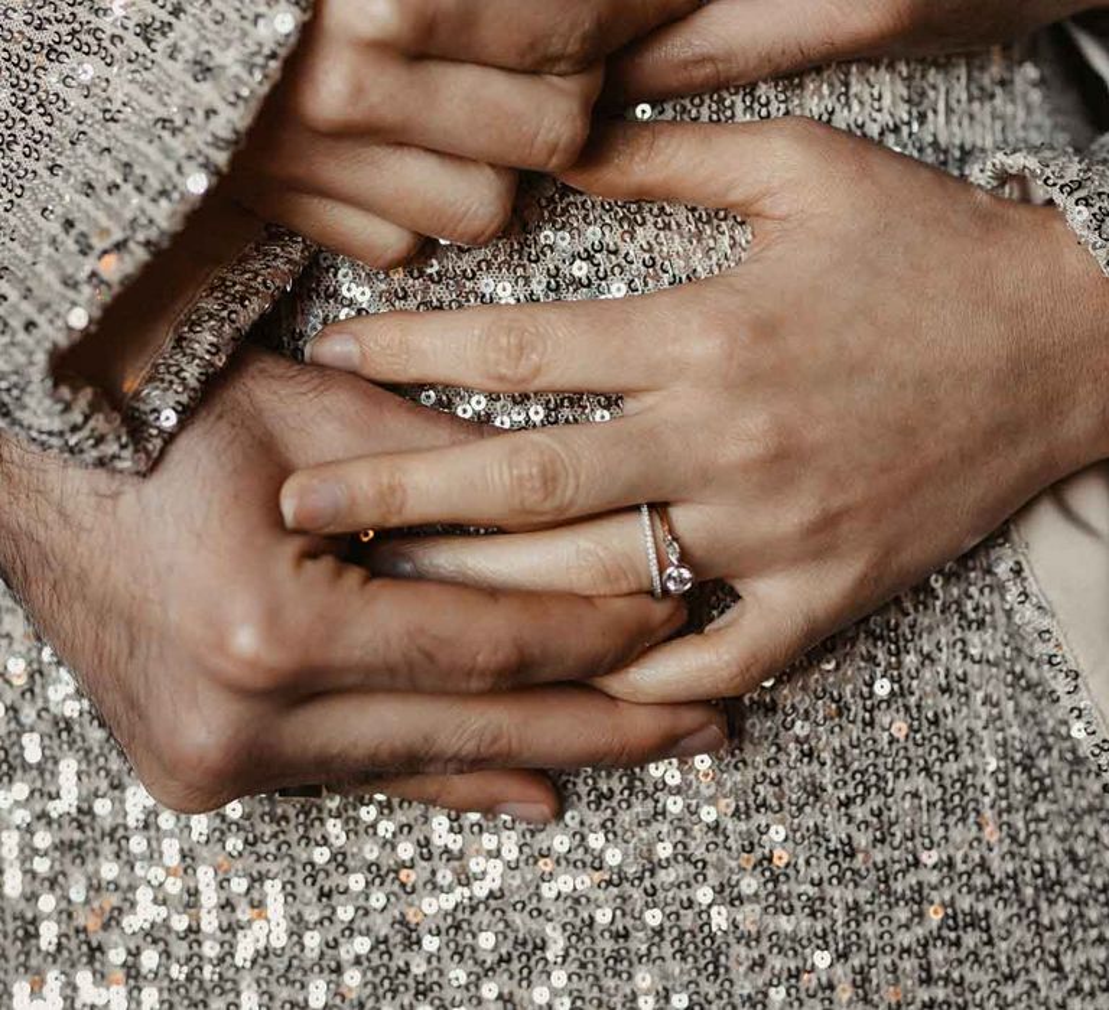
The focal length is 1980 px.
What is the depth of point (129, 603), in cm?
38.6
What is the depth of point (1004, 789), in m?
0.44
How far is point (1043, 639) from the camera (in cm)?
43.1
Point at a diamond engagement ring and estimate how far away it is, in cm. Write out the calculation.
Pixel: (651, 550)
Opposite edges: (644, 505), (659, 599)
Size in pixels = sqrt((659 - 644)^2 + (599 - 505)^2) = 95 px
Real size ≈ 1.9 cm
Depth = focal length * real size / size in pixels = 1980 * 1.9 / 95 = 39.6 cm
